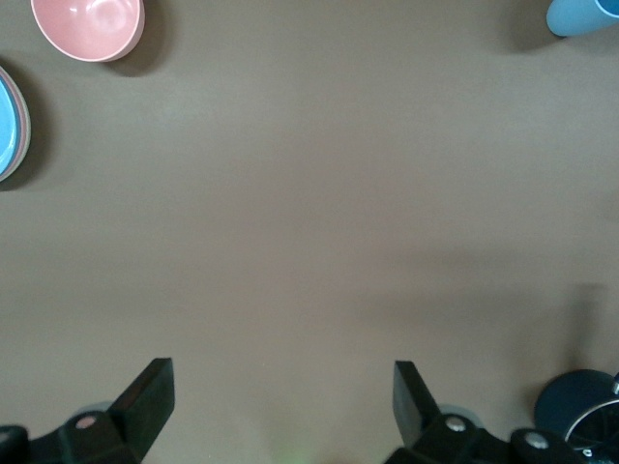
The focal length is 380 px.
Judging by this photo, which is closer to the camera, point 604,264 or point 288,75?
point 288,75

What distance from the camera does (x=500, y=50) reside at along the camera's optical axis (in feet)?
1.683

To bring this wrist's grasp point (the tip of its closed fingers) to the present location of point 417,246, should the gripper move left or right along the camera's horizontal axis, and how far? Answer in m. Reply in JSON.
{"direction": "right", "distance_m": 0.171}

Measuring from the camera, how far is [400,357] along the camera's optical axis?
60.4 centimetres

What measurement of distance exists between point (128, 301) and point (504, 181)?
60.6cm

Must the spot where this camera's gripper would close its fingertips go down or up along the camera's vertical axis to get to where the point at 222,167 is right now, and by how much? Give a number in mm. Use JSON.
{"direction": "up", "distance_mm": 156}

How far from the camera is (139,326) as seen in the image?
1.973 feet

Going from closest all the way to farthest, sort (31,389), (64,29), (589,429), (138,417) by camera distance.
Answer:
(138,417), (64,29), (589,429), (31,389)

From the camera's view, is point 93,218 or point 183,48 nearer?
point 183,48

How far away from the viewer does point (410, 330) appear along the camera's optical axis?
59.5cm

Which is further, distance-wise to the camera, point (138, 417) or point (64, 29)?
point (64, 29)

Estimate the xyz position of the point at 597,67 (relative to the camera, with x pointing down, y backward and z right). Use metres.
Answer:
(-0.231, -0.515, 0.396)

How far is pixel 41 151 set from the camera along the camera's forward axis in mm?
550

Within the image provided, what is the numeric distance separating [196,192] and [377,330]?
0.352 meters

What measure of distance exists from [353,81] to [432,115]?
0.123m

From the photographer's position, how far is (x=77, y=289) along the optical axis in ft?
1.939

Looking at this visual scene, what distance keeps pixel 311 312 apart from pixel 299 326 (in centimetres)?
3.1

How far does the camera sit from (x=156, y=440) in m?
0.643

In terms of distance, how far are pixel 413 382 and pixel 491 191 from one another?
1.621 ft

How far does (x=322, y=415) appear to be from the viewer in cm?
62.7

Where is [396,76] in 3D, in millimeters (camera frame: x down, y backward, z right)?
(-219, -522, 118)

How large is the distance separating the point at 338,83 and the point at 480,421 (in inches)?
23.28

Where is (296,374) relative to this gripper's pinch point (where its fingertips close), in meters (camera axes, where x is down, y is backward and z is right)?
(0.172, -0.449, -0.015)

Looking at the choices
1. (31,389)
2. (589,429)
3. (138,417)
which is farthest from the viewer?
(31,389)

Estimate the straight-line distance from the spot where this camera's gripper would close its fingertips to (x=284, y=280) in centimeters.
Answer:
41.9

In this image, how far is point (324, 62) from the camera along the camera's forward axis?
519 millimetres

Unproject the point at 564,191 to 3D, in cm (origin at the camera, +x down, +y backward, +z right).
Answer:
(-6.2, -54.8, 37.3)
